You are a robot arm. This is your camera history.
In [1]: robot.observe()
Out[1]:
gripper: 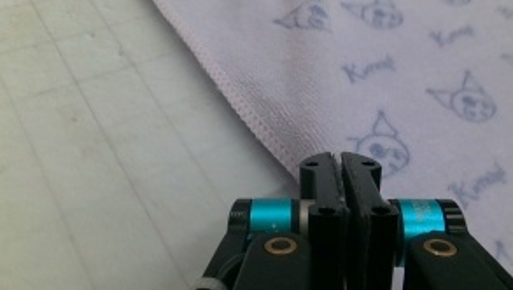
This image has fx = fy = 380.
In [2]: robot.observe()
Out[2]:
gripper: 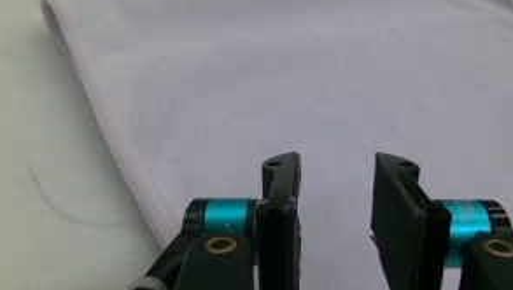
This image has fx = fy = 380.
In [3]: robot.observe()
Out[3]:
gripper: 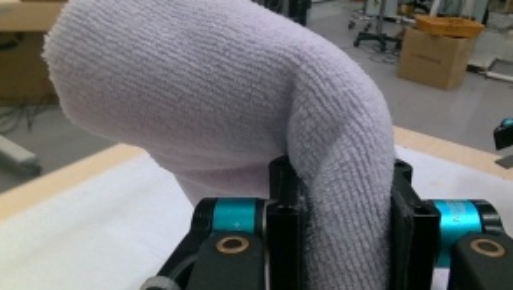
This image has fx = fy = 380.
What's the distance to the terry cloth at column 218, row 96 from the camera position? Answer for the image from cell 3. 3.7 inches
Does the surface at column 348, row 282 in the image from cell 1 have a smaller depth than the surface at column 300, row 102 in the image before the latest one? yes
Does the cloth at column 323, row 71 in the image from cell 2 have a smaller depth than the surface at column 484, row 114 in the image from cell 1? no
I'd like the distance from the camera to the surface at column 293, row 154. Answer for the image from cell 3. 3.6 inches
